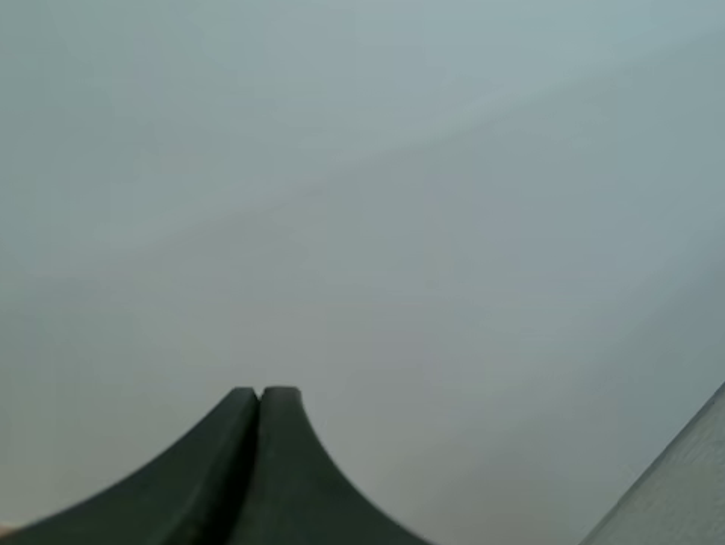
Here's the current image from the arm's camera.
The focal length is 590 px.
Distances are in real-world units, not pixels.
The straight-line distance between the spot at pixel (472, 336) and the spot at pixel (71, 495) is 14 in.
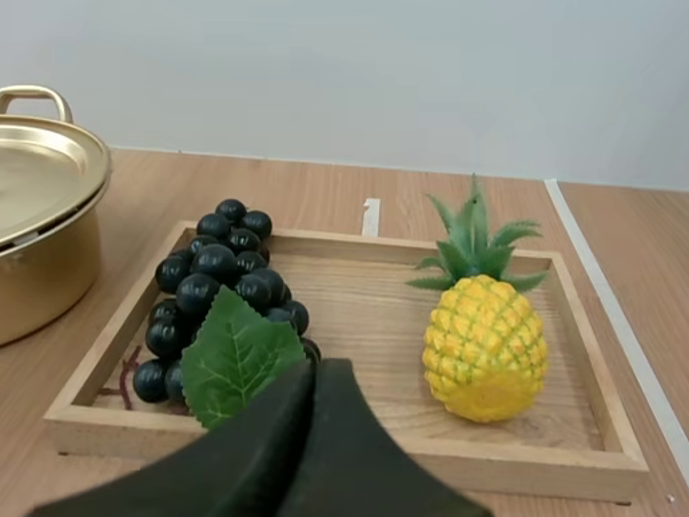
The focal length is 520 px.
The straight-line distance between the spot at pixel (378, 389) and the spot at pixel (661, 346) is 7 in.
